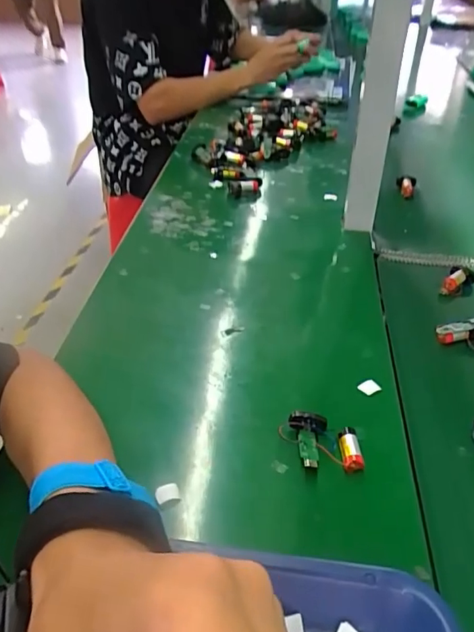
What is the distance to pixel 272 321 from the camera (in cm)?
57.5

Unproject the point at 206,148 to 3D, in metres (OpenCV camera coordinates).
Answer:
(-0.053, -0.297, 0.888)

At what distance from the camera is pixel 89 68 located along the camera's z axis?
1172 mm

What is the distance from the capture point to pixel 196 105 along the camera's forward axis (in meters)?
1.19

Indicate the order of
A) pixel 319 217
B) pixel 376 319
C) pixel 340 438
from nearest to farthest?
1. pixel 340 438
2. pixel 376 319
3. pixel 319 217

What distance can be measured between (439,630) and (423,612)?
0.01 meters

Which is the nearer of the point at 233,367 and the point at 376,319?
the point at 233,367

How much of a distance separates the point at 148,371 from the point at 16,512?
180 mm

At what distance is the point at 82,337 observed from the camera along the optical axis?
0.51 m

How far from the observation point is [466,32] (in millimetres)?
2333

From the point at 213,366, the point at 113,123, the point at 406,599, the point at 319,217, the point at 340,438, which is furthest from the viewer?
the point at 113,123

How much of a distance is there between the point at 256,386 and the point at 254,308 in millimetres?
124

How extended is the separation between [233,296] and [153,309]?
3.80 inches

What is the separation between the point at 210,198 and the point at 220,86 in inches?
21.34

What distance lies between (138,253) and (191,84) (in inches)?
25.31

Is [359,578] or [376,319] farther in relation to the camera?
[376,319]

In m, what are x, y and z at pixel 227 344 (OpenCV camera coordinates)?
(-0.010, 0.029, 0.528)

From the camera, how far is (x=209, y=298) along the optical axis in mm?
591

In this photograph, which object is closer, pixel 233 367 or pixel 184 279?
pixel 233 367

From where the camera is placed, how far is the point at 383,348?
0.55 meters

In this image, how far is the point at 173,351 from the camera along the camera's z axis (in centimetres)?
51.4

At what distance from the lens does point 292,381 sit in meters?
0.50

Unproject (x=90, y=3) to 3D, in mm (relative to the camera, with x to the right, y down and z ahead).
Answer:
(-299, -636, 1023)
